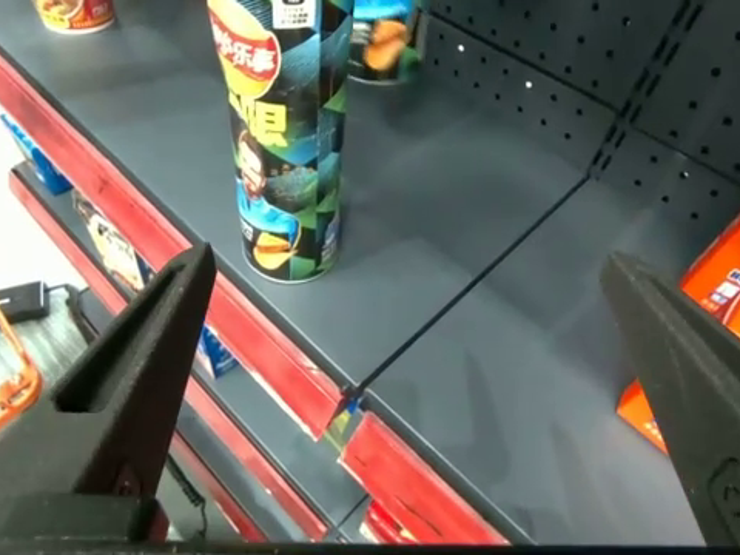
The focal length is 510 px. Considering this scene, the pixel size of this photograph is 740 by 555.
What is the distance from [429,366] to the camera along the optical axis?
0.996ft

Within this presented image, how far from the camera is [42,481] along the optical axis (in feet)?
0.210

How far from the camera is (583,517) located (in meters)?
0.258

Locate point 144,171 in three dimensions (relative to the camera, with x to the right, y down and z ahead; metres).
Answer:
(-0.174, -0.082, 0.391)

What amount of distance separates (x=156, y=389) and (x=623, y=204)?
41.8cm

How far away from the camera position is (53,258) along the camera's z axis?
1.364 m

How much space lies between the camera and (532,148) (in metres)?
0.446

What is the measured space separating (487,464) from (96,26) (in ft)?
1.751

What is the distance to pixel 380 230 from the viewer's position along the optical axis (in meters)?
0.372

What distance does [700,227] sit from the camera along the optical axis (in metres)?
0.394

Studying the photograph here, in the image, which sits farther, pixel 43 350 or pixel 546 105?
pixel 43 350

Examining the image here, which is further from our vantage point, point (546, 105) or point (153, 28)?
point (153, 28)

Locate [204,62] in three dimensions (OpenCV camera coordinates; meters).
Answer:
(-0.161, -0.210, 0.492)

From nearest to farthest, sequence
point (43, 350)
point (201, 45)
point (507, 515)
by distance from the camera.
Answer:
point (507, 515) → point (201, 45) → point (43, 350)

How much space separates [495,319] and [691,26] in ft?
0.772

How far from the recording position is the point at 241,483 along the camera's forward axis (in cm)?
94.5

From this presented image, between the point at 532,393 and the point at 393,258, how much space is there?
0.420ft

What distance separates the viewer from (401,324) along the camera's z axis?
1.052 ft

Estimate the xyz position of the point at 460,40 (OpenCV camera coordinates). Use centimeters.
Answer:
(8.0, -21.1, 44.6)

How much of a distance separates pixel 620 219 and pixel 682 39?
0.434 ft

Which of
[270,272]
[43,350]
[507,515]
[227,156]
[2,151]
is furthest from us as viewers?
[2,151]

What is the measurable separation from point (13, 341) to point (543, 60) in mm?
1227

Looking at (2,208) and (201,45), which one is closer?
(201,45)
